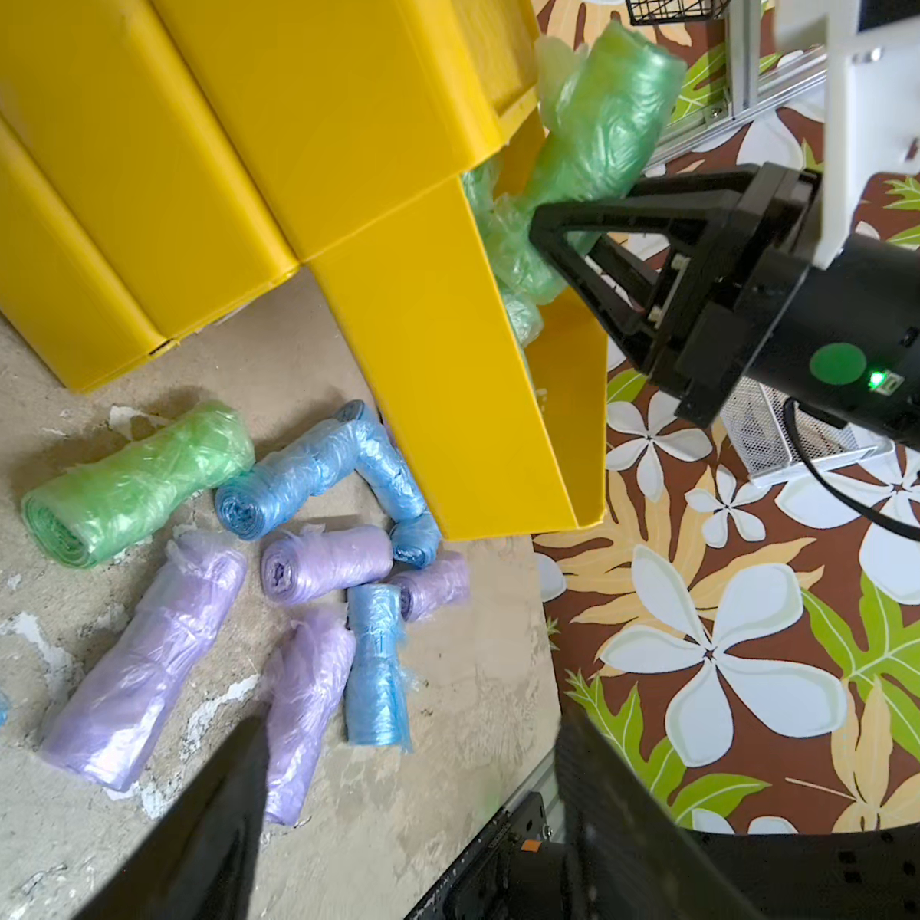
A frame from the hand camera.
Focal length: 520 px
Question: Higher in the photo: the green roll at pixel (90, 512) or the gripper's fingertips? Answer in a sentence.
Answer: In the photo, the green roll at pixel (90, 512) appears higher than the gripper's fingertips.

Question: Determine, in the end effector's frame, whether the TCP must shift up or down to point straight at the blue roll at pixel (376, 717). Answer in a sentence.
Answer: In the end effector's frame, pointing straight at the blue roll at pixel (376, 717) requires the gripper to move down.

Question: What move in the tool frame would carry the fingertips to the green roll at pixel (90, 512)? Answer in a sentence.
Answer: Using the gripper's own axes, the move from the fingertips to the green roll at pixel (90, 512) is 13.6 centimetres left, 2.8 centimetres down and 11.7 centimetres forward.

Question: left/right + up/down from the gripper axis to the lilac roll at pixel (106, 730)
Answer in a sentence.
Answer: In the end effector's frame, pointing the fingers straight at the lilac roll at pixel (106, 730) calls for a shift of 12.4 centimetres left and 9.5 centimetres down.

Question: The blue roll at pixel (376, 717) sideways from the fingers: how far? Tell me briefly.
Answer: For the blue roll at pixel (376, 717): 2.9 centimetres left.

